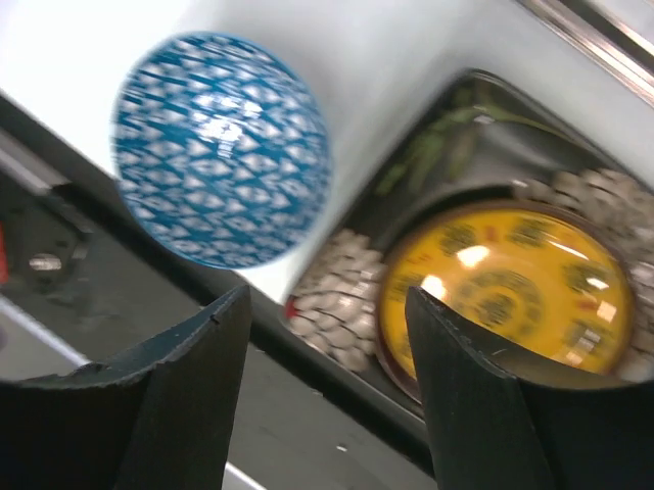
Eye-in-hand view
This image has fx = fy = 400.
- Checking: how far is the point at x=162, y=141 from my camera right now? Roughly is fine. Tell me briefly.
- Along the camera's viewing axis, the point at x=162, y=141 is 0.22 m out.
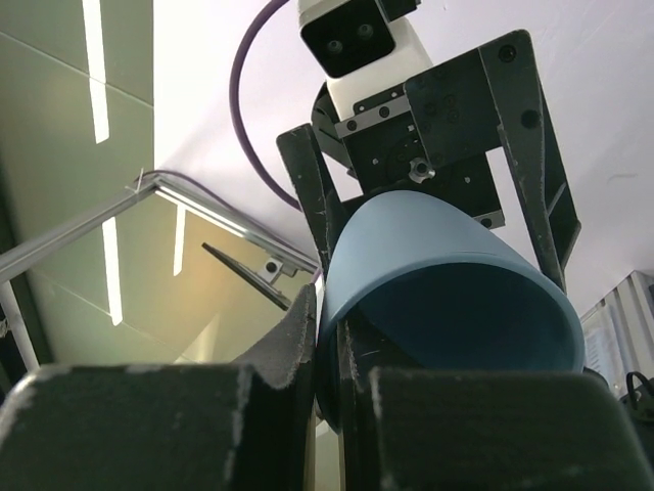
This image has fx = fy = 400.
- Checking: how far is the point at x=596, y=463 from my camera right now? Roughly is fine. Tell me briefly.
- Along the camera's viewing axis, the point at x=596, y=463 is 0.03 m out.
